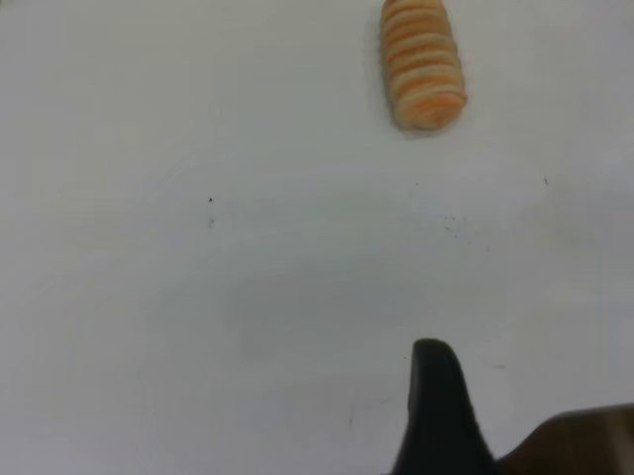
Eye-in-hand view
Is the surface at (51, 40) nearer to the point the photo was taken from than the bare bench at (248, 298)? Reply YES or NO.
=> NO.
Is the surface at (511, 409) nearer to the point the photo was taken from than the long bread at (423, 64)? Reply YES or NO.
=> YES.
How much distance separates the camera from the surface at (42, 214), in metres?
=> 0.498 metres.
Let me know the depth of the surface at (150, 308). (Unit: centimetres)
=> 45.7 centimetres.
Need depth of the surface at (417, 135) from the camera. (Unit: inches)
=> 20.5 inches.
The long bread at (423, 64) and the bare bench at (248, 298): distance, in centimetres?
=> 24.1 centimetres.
